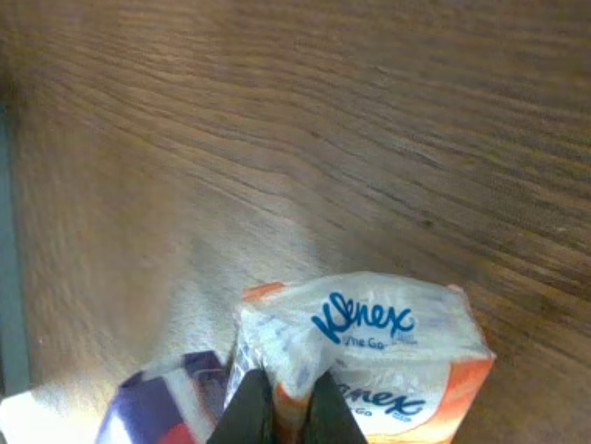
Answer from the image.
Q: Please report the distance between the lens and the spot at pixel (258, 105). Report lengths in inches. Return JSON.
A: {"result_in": 7.3}
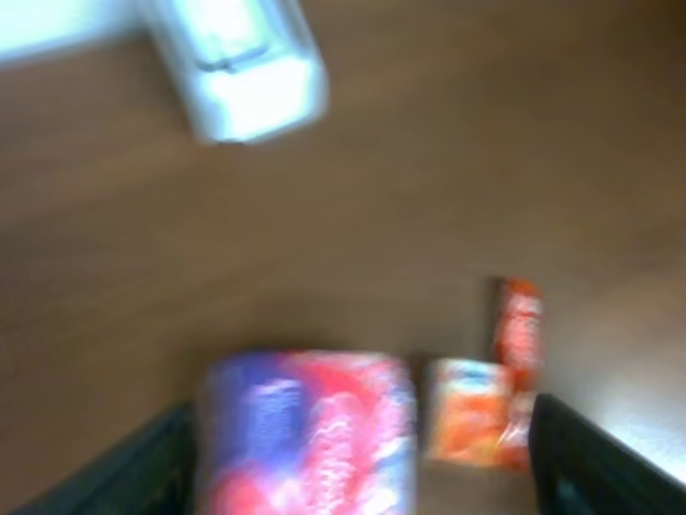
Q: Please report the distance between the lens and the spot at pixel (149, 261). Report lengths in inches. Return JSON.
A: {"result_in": 14.5}
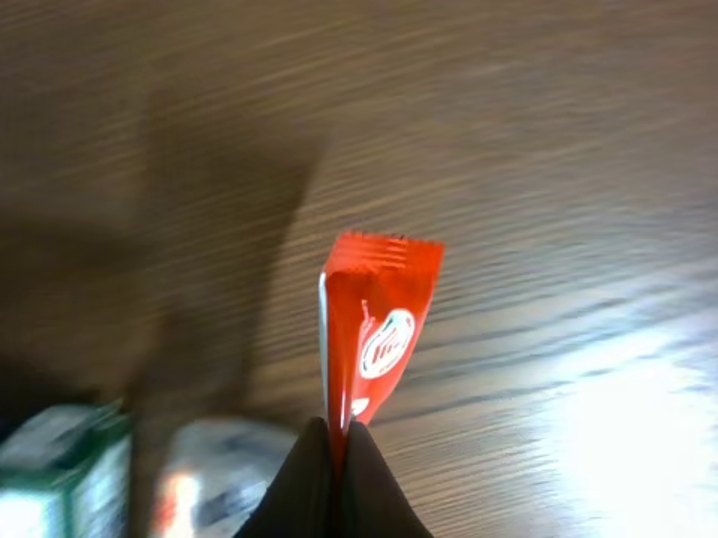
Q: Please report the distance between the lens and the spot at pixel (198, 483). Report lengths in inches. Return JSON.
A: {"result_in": 5.6}
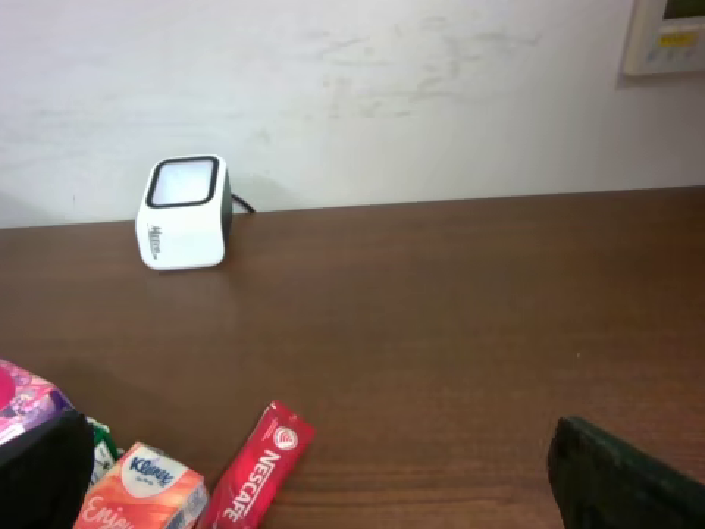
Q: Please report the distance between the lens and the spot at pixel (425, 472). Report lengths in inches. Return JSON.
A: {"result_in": 11.1}
